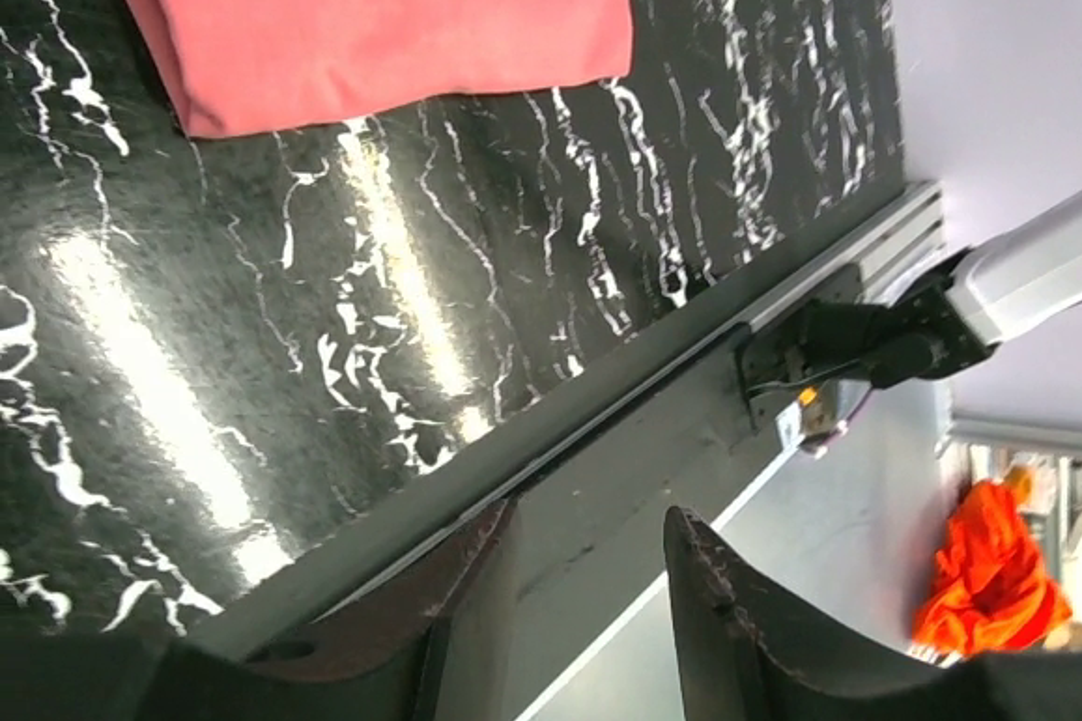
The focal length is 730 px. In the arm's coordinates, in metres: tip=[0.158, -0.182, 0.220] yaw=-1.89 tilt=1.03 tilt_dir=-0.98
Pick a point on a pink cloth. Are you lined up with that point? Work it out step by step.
Pink cloth: at (264, 49)
Spot straight below the gripper: (221, 419)
Gap right in the picture ≈ 0.012 m
Gap up in the picture ≈ 0.141 m
Picture right, in the arm's axes = (cos(yaw), sin(yaw)) = (cos(-1.89), sin(-1.89)) = (-0.314, -0.949)
Picture up, in the arm's axes = (-sin(yaw), cos(yaw)) = (0.949, -0.314)
Move = gap right × picture right + gap up × picture up = 0.012 × (-0.314, -0.949) + 0.141 × (0.949, -0.314) = (0.130, -0.056) m
Goal = tip + move = (0.158, -0.182) + (0.130, -0.056) = (0.288, -0.238) m
Distance to move = √(0.130² + (-0.056)²) = 0.142 m
Lined up (within 0.02 m)? 0.142 ≥ 0.02, so no
